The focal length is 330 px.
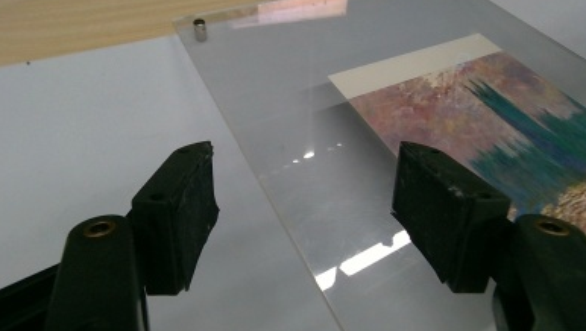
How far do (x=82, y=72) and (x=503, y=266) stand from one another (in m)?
0.227

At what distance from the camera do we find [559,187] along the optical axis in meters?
0.161

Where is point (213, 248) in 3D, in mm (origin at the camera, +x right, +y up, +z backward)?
(-40, -41, -164)

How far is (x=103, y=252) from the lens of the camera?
0.061 m

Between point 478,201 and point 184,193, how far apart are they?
6.4 cm

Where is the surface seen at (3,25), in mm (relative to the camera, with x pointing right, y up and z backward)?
(-197, 96, -218)

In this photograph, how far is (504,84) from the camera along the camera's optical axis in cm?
20.6

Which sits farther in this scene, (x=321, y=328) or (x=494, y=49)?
(x=494, y=49)

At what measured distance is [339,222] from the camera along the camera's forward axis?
0.598 ft

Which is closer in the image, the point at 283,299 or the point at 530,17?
the point at 283,299

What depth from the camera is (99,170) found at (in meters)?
0.170

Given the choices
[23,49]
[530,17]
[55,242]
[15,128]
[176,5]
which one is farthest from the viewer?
[530,17]

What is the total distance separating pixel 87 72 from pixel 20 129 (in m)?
0.050

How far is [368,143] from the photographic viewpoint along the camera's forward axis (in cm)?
21.0

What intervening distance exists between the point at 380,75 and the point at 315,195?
83 mm

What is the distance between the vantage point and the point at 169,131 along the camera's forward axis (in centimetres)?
18.9

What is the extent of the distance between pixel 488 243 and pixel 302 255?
0.355 feet

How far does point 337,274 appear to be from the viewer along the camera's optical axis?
0.555ft

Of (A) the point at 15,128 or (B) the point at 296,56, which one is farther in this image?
(B) the point at 296,56

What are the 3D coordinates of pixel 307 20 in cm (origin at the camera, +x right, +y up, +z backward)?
(1.1, 11.1, -25.4)

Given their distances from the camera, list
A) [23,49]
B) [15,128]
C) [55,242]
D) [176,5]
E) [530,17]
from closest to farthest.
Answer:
[55,242], [15,128], [23,49], [176,5], [530,17]

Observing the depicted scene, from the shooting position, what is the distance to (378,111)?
0.592 feet

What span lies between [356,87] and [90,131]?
0.499ft
